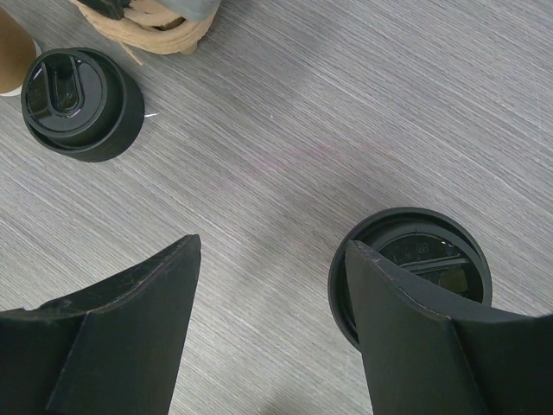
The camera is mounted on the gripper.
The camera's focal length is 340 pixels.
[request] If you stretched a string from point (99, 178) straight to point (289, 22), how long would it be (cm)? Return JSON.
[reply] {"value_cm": 21.7}
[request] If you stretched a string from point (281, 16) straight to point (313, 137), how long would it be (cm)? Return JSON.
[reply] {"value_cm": 11.4}
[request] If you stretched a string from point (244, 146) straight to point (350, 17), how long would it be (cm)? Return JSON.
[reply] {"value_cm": 14.8}
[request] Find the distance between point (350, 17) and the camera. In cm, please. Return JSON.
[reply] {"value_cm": 29.6}
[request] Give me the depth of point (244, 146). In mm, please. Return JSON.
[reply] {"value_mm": 291}
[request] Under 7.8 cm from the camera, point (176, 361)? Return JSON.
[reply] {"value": false}
